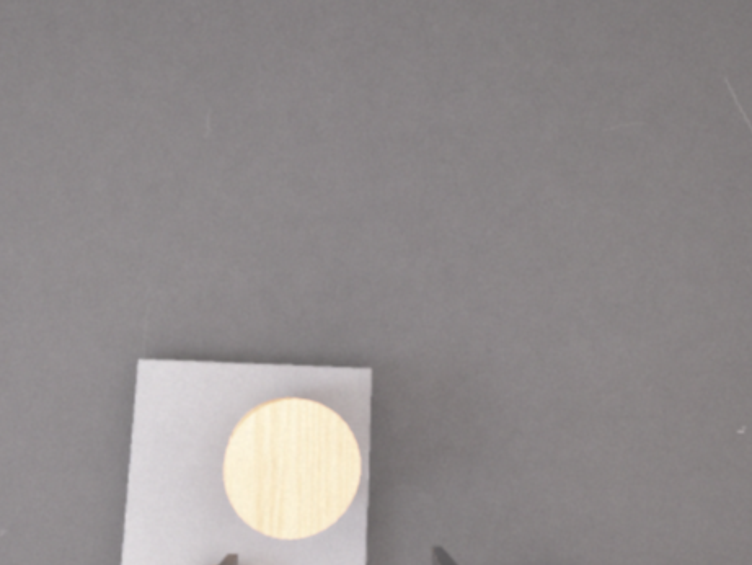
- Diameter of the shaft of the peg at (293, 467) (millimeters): 43 millimetres
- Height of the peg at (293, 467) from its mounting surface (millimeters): 31 millimetres
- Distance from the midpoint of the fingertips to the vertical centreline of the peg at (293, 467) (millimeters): 20 millimetres
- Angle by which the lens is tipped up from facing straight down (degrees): 17°
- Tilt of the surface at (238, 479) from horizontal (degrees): 0°
